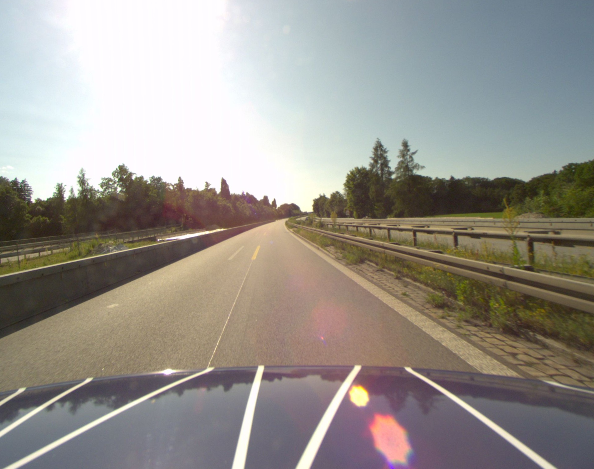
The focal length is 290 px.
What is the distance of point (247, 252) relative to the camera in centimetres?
1457

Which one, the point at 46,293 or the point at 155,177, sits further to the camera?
the point at 155,177

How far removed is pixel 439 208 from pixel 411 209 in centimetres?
414

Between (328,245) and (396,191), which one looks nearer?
(328,245)

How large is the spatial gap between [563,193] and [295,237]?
1914 centimetres

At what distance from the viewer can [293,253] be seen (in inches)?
537

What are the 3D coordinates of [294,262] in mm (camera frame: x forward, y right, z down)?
(10966, -144, 1046)

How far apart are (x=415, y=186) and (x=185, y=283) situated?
4329cm

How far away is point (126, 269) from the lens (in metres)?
7.71

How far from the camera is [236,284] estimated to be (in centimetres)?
741

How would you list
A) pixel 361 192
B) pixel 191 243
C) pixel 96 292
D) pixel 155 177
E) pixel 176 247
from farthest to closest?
pixel 155 177
pixel 361 192
pixel 191 243
pixel 176 247
pixel 96 292

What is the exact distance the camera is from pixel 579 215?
65.4 ft

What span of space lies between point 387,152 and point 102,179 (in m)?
60.9

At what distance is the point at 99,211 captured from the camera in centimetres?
4664

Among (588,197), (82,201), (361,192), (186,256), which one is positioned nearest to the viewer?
(186,256)

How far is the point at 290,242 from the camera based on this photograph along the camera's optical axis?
20169mm

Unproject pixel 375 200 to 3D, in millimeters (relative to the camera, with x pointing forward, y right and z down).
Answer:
(61166, 15718, -7007)

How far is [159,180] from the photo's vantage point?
69.0 meters

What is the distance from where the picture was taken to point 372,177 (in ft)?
179

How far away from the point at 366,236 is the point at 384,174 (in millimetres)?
44581

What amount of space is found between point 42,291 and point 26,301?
384mm

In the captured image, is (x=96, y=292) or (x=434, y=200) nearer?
(x=96, y=292)

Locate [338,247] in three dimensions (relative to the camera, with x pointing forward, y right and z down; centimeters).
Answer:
(1296, 176, 59)
